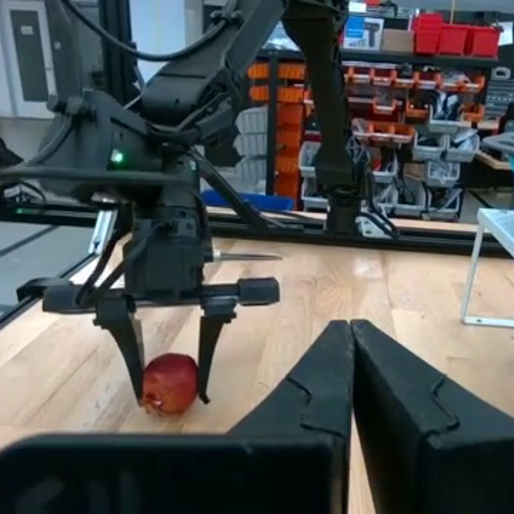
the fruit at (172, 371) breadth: 4 cm
